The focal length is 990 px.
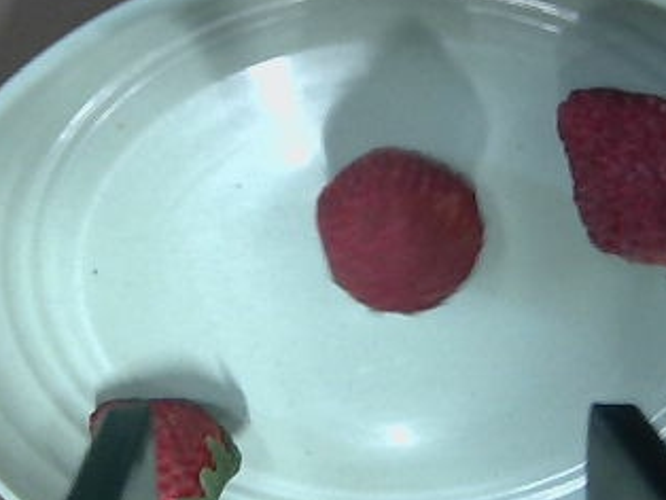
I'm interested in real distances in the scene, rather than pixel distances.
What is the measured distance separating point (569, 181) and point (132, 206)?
87 millimetres

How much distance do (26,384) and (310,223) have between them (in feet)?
0.26

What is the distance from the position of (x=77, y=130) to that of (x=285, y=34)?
0.140 ft

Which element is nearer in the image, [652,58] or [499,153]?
[652,58]

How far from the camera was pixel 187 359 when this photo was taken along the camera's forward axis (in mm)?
231

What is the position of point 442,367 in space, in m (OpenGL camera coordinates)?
(0.025, -0.027, -0.234)

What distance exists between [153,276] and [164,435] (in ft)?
0.13

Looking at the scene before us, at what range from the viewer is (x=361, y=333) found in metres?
0.23

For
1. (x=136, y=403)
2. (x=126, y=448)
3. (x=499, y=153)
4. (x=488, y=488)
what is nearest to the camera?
(x=126, y=448)

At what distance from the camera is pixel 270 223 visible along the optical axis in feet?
0.67

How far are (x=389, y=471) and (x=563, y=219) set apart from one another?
0.298 feet

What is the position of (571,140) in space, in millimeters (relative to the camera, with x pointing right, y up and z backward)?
(43, 20, -181)

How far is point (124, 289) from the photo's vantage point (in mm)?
216

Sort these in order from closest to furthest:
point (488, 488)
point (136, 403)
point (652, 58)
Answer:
point (652, 58)
point (136, 403)
point (488, 488)

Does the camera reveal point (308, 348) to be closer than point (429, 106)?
No

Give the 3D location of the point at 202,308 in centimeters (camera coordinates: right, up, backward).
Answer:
(-2.9, -1.3, -22.0)

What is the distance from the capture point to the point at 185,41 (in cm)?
16.3

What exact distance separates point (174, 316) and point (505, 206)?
7.7 cm

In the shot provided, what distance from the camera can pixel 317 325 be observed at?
0.737 feet

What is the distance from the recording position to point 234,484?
26.1 centimetres

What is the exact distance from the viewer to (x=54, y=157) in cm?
18.2

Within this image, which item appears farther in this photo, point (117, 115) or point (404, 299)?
point (404, 299)

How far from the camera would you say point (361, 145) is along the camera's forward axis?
7.49 inches
